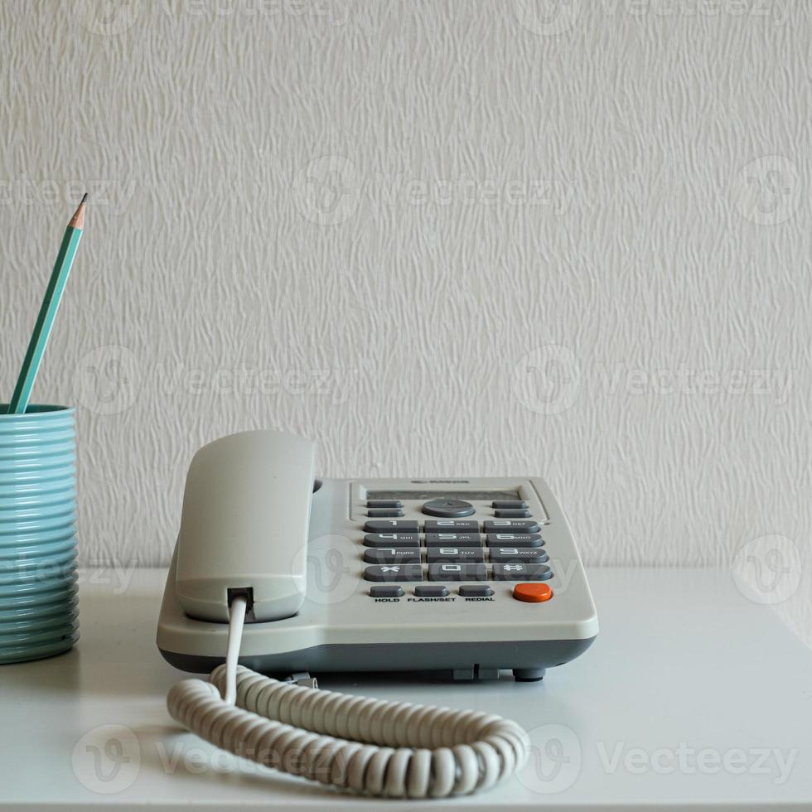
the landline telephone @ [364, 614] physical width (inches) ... 6
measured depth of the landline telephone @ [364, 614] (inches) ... 24
